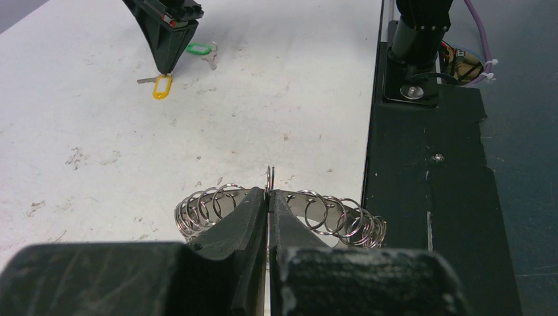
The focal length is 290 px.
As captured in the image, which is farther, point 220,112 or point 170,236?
point 220,112

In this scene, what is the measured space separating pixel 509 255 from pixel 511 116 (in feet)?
0.62

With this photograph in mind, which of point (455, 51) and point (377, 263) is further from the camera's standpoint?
point (455, 51)

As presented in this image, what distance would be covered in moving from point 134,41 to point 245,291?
557 millimetres

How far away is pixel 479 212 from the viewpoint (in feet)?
0.94

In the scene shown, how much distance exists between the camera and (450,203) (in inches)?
11.51

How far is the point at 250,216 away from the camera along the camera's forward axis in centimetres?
10.2

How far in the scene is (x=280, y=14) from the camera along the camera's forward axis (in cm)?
52.7

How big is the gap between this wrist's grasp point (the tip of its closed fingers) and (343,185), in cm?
18.1

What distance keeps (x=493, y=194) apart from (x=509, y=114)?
5.23 inches

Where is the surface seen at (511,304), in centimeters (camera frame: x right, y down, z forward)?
(19.7, 12.0, 23.7)

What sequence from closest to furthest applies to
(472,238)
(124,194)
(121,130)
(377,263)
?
(377,263) < (472,238) < (124,194) < (121,130)

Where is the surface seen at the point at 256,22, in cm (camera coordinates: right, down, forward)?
(-3.7, -25.2, 51.6)

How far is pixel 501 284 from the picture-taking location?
0.808ft

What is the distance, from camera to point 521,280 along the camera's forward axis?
24.8 cm

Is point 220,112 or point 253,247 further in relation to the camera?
point 220,112

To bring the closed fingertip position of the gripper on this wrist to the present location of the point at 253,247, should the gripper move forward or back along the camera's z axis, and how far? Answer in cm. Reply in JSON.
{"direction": "back", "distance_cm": 6.3}

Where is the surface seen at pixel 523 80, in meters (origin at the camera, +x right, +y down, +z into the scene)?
(0.343, -0.113, 0.392)

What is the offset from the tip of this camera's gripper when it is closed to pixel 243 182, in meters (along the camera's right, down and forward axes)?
(-0.033, 0.006, 0.172)

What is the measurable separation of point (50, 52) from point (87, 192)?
0.34 m

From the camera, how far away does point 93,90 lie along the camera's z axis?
430 millimetres

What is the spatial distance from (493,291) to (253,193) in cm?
24.8

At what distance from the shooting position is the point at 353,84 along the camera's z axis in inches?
16.04

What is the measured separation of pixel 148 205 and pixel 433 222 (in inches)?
11.76

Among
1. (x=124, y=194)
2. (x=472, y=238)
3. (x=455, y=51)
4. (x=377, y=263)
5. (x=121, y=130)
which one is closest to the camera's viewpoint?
(x=377, y=263)

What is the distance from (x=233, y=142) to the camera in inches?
14.01

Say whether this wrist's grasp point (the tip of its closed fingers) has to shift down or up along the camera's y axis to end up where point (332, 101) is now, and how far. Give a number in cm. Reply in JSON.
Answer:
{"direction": "up", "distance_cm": 9.9}
